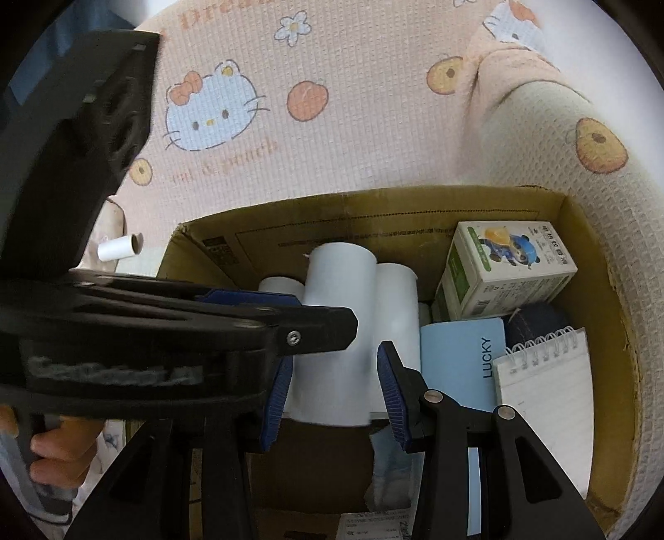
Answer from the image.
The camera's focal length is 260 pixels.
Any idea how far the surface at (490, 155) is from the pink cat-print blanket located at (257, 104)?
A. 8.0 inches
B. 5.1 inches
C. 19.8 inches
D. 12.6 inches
D.
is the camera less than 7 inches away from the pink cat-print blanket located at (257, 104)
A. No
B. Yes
A.
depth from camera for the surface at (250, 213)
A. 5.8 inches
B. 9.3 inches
A.
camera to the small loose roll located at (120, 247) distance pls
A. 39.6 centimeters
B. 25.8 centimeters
A.
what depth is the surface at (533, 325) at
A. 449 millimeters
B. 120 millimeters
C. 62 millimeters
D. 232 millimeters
B.
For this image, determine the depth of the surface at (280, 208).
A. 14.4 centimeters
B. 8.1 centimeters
A.
